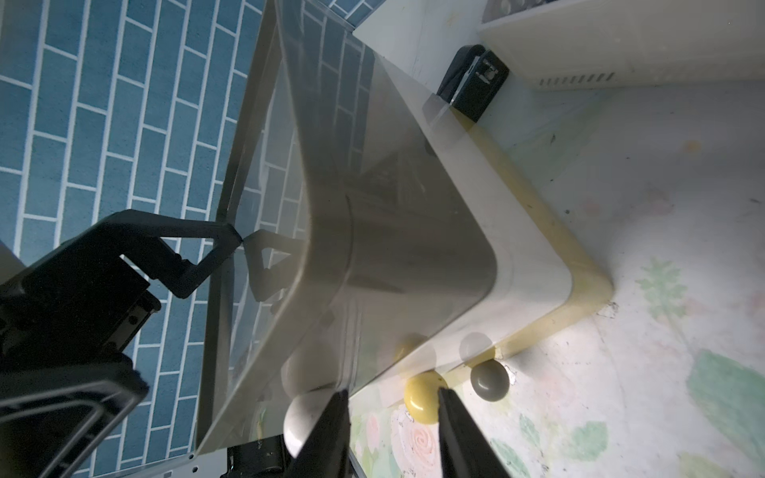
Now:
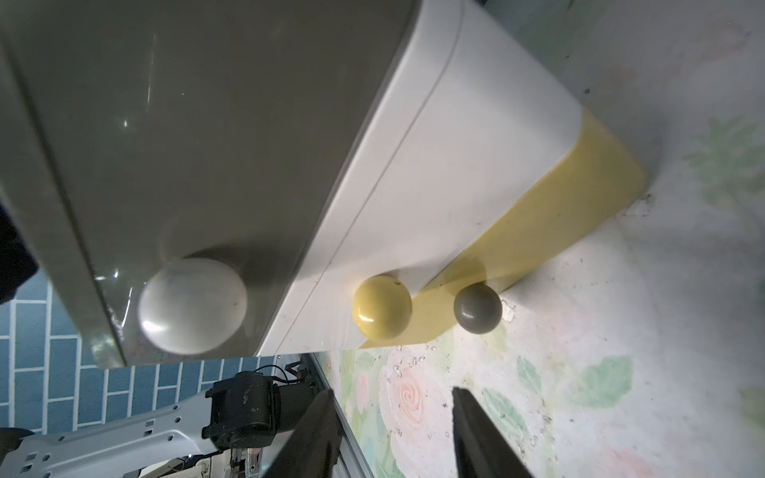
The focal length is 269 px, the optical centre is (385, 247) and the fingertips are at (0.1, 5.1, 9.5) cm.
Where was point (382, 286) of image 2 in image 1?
[429, 383]
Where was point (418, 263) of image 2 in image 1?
[451, 362]
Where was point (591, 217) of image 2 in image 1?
[575, 317]
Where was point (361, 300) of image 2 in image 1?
[413, 392]
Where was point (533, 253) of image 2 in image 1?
[532, 339]
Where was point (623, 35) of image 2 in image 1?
[592, 177]
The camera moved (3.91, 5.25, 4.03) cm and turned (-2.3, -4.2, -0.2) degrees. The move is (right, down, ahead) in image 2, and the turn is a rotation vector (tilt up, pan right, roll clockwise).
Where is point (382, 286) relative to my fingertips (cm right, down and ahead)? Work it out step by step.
Same point in image 1: (429, 383)
Lens distortion: small, but non-square pixels can throw off triangulation
Depth by eye ~ 12.2 cm
Right of the camera = (x - centre x) * depth / focal length = (382 - 385) * 12.2 / 269 = -0.1 cm
Down from the camera = (y - centre y) * depth / focal length = (286 - 247) * 12.2 / 269 = 1.8 cm
Offset = (right, down, depth) - fingertips = (-0.1, 1.8, 12.2) - (0.1, 5.1, 9.5) = (-0.2, -3.3, 2.7) cm
Between the fingers? no
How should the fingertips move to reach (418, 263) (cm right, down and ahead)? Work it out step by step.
Same point in image 1: (451, 362)
Lens distortion: small, but non-square pixels can throw off triangulation
Depth by eye ~ 12.9 cm
Right of the camera = (x - centre x) * depth / focal length = (418 - 385) * 12.9 / 269 = 1.6 cm
Down from the camera = (y - centre y) * depth / focal length = (263 - 247) * 12.9 / 269 = 0.8 cm
Offset = (right, down, depth) - fingertips = (1.6, 0.8, 12.9) - (0.1, 5.1, 9.5) = (1.5, -4.3, 3.4) cm
Between the fingers? no
